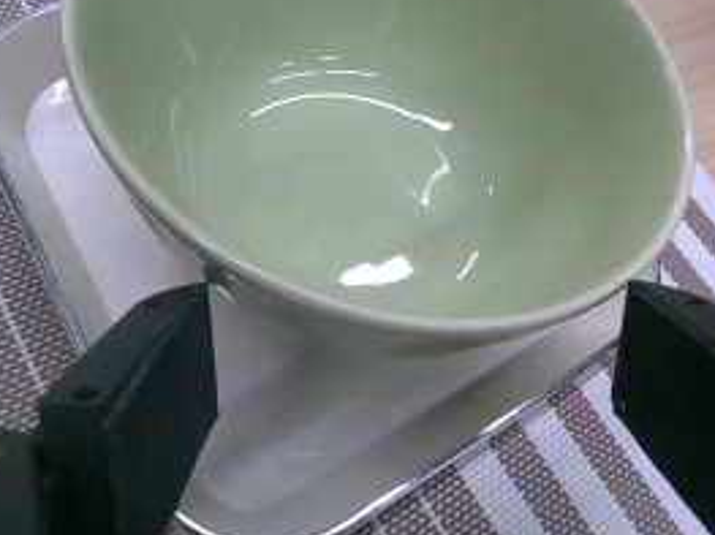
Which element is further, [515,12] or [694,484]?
[515,12]

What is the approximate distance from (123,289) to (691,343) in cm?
12.4

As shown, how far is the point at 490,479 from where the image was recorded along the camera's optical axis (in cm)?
14.8

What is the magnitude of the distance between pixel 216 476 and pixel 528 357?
0.296ft

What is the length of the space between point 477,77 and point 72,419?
141mm

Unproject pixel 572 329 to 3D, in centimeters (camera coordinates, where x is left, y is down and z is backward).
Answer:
(-6.4, 1.9, -17.4)

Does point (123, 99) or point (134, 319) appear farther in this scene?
point (123, 99)

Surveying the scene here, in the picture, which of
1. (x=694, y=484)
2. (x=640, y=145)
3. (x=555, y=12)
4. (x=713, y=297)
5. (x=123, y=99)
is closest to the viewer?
(x=694, y=484)

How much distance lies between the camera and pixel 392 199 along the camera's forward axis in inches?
6.51

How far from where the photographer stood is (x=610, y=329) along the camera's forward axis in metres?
0.18

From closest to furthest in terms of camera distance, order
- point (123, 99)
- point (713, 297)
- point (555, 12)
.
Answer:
1. point (123, 99)
2. point (555, 12)
3. point (713, 297)

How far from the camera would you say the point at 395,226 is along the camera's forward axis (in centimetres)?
16.2

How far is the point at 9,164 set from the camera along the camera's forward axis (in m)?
0.15

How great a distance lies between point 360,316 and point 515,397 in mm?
103

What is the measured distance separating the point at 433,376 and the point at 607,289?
0.270 ft

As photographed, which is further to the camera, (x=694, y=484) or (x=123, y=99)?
(x=123, y=99)

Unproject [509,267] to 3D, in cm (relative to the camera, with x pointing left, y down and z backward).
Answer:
(-3.8, 0.0, -14.7)

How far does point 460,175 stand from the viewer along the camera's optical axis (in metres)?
0.17

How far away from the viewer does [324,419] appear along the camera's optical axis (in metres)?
0.14

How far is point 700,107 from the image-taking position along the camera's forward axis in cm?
23.9

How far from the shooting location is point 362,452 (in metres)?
0.14

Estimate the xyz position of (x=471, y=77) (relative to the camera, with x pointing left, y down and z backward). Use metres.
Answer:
(-0.032, -0.054, -0.167)

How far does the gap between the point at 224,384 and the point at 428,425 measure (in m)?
0.05
